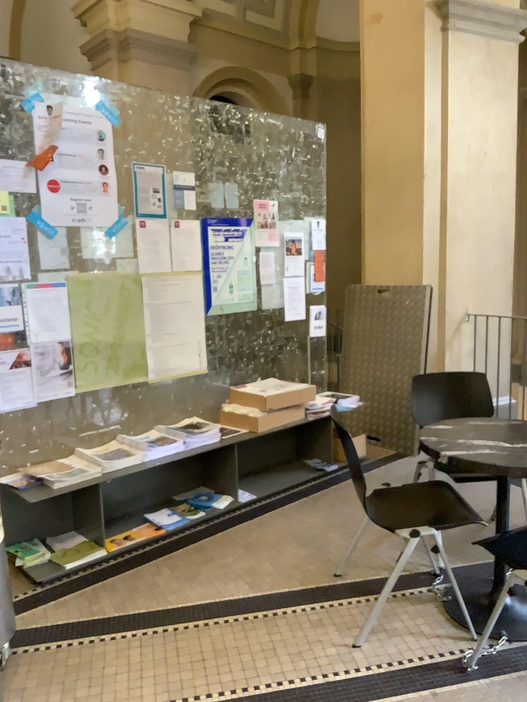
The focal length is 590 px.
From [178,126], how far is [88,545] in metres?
2.34

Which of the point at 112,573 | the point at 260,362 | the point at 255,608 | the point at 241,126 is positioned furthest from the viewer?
the point at 260,362

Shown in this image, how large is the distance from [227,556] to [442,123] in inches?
131

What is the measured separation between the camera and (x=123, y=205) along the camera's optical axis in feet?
10.5

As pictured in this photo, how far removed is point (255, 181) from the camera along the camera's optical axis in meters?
3.82

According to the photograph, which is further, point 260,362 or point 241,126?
point 260,362

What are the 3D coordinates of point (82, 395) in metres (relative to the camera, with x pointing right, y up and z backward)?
(-0.97, -0.24, -3.12)

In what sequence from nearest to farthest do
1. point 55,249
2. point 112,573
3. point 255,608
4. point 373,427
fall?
point 255,608 < point 112,573 < point 55,249 < point 373,427

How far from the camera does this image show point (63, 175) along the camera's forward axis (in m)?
2.93

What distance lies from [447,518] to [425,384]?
1059 mm

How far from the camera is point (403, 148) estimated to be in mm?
4301

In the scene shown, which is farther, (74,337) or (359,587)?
(74,337)

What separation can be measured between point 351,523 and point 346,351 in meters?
1.89

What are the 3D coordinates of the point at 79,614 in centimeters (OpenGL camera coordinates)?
(-76, -109, -241)

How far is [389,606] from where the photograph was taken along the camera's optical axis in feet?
7.89

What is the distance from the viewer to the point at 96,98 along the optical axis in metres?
3.02

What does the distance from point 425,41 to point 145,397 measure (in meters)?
3.13

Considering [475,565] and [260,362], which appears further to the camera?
[260,362]

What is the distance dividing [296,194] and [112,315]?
1629 mm

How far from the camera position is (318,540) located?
3010 mm

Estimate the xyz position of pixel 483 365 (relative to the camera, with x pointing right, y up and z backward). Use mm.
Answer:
(1735, -125, -4664)

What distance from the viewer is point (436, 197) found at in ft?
14.2

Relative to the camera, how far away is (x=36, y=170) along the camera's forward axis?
283 cm
